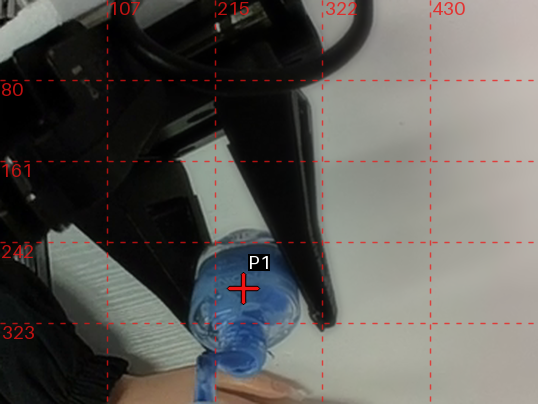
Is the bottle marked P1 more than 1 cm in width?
yes
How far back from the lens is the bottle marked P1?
~14.0 cm
